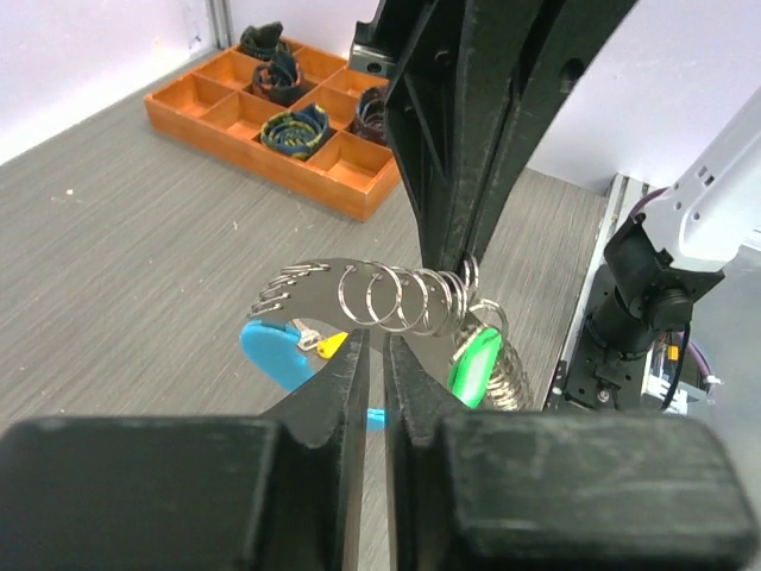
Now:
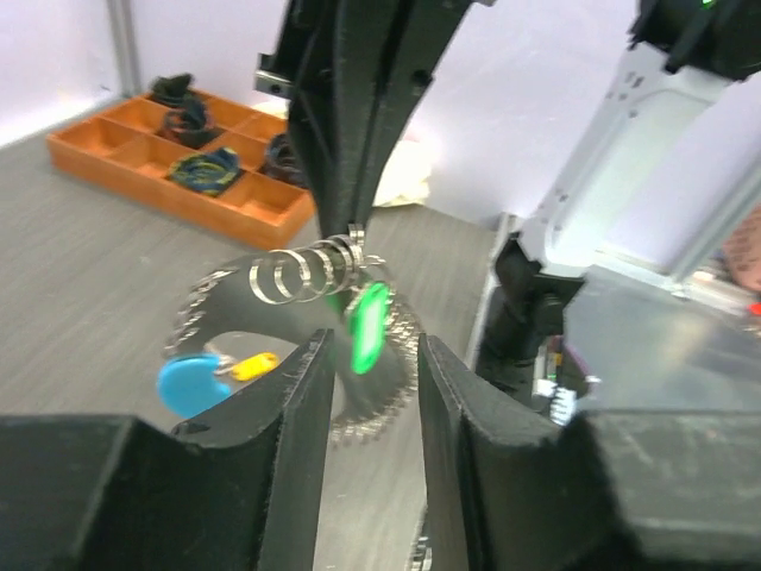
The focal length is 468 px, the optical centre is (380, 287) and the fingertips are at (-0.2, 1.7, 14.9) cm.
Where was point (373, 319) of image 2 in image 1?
[479, 368]
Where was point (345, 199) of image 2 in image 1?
[460, 226]
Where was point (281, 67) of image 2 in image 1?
[382, 40]
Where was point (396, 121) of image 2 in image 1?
[533, 128]
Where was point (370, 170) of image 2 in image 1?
[493, 191]
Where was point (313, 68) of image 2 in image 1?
[426, 49]
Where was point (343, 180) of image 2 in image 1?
[458, 203]
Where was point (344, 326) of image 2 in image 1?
[443, 371]
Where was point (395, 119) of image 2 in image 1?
[532, 125]
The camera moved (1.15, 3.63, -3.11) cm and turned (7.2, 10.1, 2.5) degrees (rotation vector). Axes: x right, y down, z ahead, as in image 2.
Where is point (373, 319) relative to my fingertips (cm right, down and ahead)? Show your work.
Same point in image 1: (479, 368)
Lens distortion: small
Without the rotation = (479, 368) rotated by (-7.2, -10.1, -2.5) degrees = (401, 425)
Shift in y = 425 - 319 = 106 px
Pixels from centre = 425 - 287 = 138 px
Depth = (focal length · move down - pixels from centre · move ahead) / shift = (468 · 3.63 - 138 · (-3.11)) / 106 = (1698.84 - (-429.18)) / 106 = 2128.02 / 106 = 20.1 cm
Right of the camera = (x - centre x) · depth / focal length = (373 - 380) · 20.1 / 468 = -0.3 cm
Down from the camera = (y - centre y) · depth / focal length = (319 - 287) · 20.1 / 468 = 1.4 cm
Offset = (right, down, depth) - fingertips = (-0.3, 1.4, 20.1) - (-0.2, 1.7, 14.9) = (-0.1, -0.3, 5.2) cm
Is that point where the fingertips would close? no
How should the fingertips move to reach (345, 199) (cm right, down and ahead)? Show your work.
Same point in image 1: (460, 226)
Lens distortion: small
Without the rotation = (460, 226) rotated by (-7.2, -10.1, -2.5) degrees = (375, 284)
Shift in y = 284 - 199 = 85 px
Pixels from centre = 284 - 287 = -3 px
Depth = (focal length · move down - pixels from centre · move ahead) / shift = (468 · 3.63 - (-3) · (-3.11)) / 85 = (1698.84 - 9.33) / 85 = 1689.51 / 85 = 19.9 cm
Right of the camera = (x - centre x) · depth / focal length = (345 - 380) · 19.9 / 468 = -1.5 cm
Down from the camera = (y - centre y) · depth / focal length = (199 - 287) · 19.9 / 468 = -3.7 cm
Offset = (right, down, depth) - fingertips = (-1.5, -3.7, 19.9) - (-0.2, 1.7, 14.9) = (-1.3, -5.4, 5.0) cm
Is that point where the fingertips would close? no
